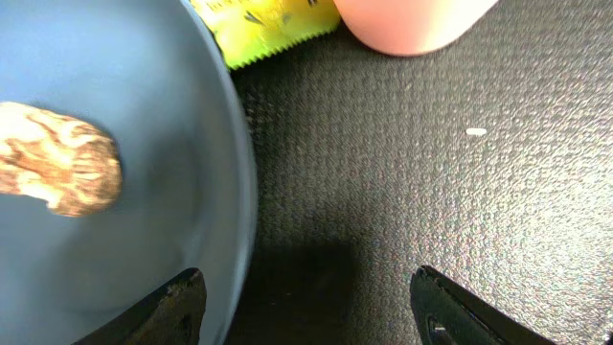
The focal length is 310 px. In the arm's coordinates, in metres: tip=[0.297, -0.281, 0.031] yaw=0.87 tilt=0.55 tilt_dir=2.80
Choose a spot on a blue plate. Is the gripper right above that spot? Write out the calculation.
Blue plate: pixel (111, 61)
Where the gripper would land: (324, 258)
Error right in the picture: about -0.095 m
Error up in the picture: about 0.085 m
Picture right, in the arm's axes = (cos(yaw), sin(yaw)) = (cos(0.87), sin(0.87)) = (0.645, 0.764)
Picture up, in the arm's axes = (-sin(yaw), cos(yaw)) = (-0.764, 0.645)
Move = error right * picture right + error up * picture up = -0.095 * (0.645, 0.764) + 0.085 * (-0.764, 0.645) = (-0.126, -0.018) m
New position = tip + move = (0.297, -0.281) + (-0.126, -0.018) = (0.171, -0.299) m
Distance to move = sqrt((-0.126)^2 + (-0.018)^2) = 0.127 m
Lined up (within 0.02 m)? 0.127 >= 0.02, so no
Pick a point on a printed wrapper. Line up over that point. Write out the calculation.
Printed wrapper: pixel (259, 27)
Where the gripper would land: (324, 258)
Error right in the picture: about -0.018 m
Error up in the picture: about 0.084 m
Picture right, in the arm's axes = (cos(yaw), sin(yaw)) = (cos(0.87), sin(0.87)) = (0.645, 0.764)
Picture up, in the arm's axes = (-sin(yaw), cos(yaw)) = (-0.764, 0.645)
Move = error right * picture right + error up * picture up = -0.018 * (0.645, 0.764) + 0.084 * (-0.764, 0.645) = (-0.076, 0.040) m
New position = tip + move = (0.297, -0.281) + (-0.076, 0.040) = (0.221, -0.241) m
Distance to move = sqrt((-0.076)^2 + 0.040^2) = 0.086 m
Lined up already (within 0.02 m)? 0.086 >= 0.02, so no
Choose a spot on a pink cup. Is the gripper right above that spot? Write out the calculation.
Pink cup: pixel (403, 27)
Where the gripper would land: (324, 258)
Error right in the picture: about 0.029 m
Error up in the picture: about 0.080 m
Picture right, in the arm's axes = (cos(yaw), sin(yaw)) = (cos(0.87), sin(0.87)) = (0.645, 0.764)
Picture up, in the arm's axes = (-sin(yaw), cos(yaw)) = (-0.764, 0.645)
Move = error right * picture right + error up * picture up = 0.029 * (0.645, 0.764) + 0.080 * (-0.764, 0.645) = (-0.042, 0.074) m
New position = tip + move = (0.297, -0.281) + (-0.042, 0.074) = (0.255, -0.207) m
Distance to move = sqrt((-0.042)^2 + 0.074^2) = 0.085 m
Lined up (within 0.02 m)? 0.085 >= 0.02, so no
